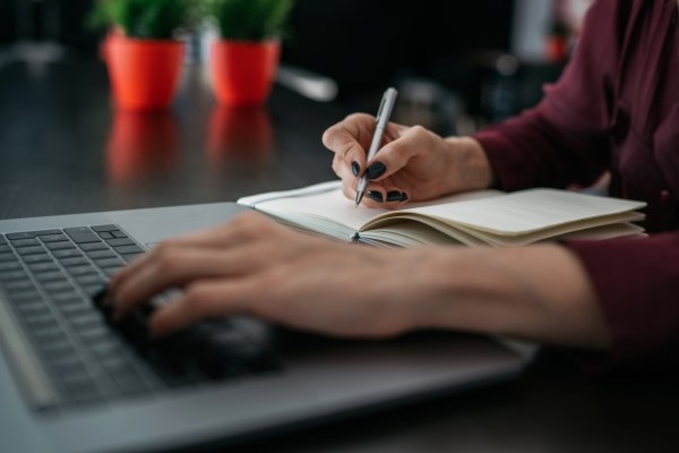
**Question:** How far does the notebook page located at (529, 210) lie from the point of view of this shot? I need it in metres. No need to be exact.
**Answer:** It's roughly 0.83 m from the lens.

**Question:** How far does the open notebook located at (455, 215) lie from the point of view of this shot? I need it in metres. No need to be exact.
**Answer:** It's roughly 0.79 m from the lens.

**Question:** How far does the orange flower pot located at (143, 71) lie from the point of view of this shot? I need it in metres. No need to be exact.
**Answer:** It's roughly 1.44 m from the lens.

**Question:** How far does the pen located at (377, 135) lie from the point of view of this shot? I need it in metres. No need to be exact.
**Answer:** It's roughly 0.95 m from the lens.

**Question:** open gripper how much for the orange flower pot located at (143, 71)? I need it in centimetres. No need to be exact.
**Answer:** Roughly 9 cm.

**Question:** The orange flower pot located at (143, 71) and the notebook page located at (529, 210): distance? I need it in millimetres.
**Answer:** That's roughly 721 mm.

